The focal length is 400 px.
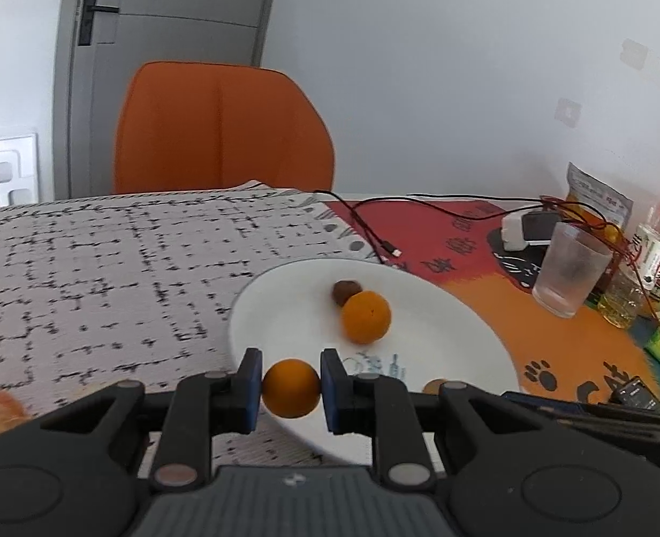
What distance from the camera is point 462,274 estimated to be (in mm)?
479

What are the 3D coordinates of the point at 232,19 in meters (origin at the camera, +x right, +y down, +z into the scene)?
(-0.391, -1.047, 1.403)

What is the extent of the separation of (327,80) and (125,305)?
1.193 m

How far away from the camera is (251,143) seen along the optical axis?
0.779 metres

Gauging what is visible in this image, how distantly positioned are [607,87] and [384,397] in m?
0.808

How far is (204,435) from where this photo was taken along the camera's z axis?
0.071 meters

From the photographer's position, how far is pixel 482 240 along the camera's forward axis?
0.606 m

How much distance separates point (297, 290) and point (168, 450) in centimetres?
24.1

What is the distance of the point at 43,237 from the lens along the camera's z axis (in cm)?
32.1

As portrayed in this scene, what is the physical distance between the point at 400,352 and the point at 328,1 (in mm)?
1317

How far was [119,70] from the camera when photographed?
4.104 ft

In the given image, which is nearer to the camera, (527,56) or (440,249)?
(440,249)

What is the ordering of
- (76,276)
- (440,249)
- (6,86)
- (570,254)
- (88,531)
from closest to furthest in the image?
(88,531) < (76,276) < (570,254) < (440,249) < (6,86)

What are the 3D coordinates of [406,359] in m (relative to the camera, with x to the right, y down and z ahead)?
(0.059, 0.070, 0.298)

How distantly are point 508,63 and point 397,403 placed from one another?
35.36 inches

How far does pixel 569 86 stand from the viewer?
0.639m

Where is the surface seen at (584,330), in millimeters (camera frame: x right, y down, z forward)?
(330, 80, 433)

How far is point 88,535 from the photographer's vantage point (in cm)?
3.9

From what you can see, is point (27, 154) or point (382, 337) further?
point (27, 154)

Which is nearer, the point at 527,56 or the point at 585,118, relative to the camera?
the point at 585,118

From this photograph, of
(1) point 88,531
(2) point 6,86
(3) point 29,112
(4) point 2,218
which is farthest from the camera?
(3) point 29,112

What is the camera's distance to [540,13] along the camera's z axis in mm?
637

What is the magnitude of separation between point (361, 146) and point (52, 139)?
46.45 inches
